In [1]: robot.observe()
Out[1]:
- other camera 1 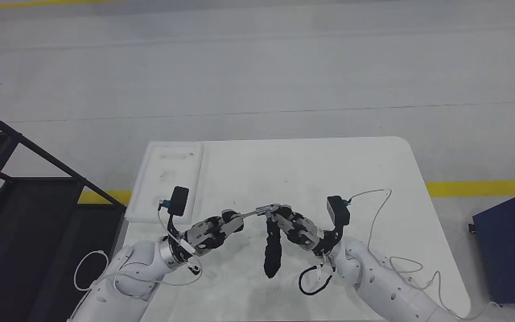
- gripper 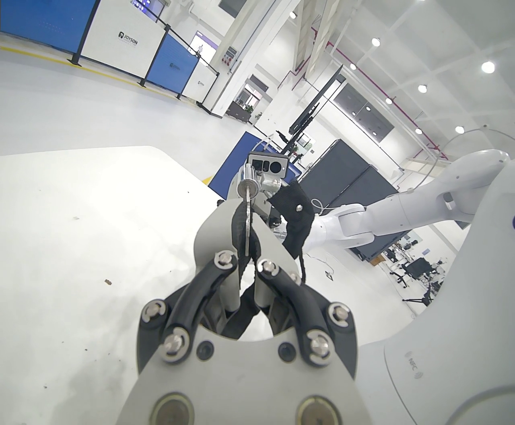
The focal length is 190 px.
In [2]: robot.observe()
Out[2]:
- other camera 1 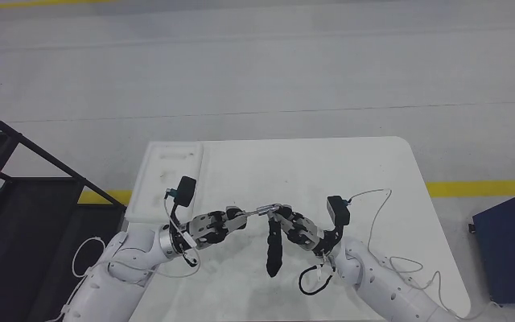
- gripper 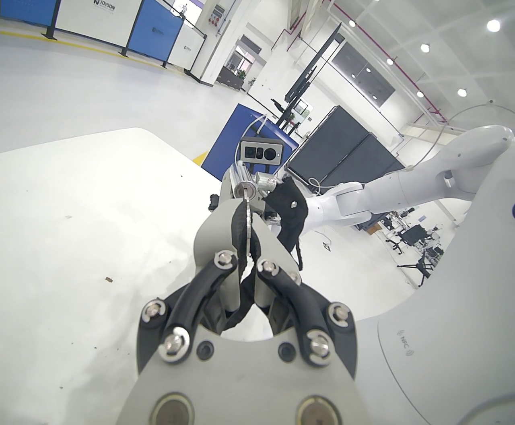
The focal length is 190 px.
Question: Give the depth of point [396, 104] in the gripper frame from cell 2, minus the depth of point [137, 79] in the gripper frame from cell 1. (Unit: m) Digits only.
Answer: 2.12

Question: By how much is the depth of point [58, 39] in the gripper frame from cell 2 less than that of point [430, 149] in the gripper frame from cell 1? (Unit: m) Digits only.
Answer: 3.83

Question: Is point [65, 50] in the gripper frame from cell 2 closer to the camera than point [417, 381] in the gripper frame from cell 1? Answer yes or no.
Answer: No.

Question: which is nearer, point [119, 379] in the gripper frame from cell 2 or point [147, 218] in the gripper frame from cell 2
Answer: point [119, 379] in the gripper frame from cell 2

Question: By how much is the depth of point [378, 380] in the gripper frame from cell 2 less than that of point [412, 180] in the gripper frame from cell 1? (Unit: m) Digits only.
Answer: 5.89

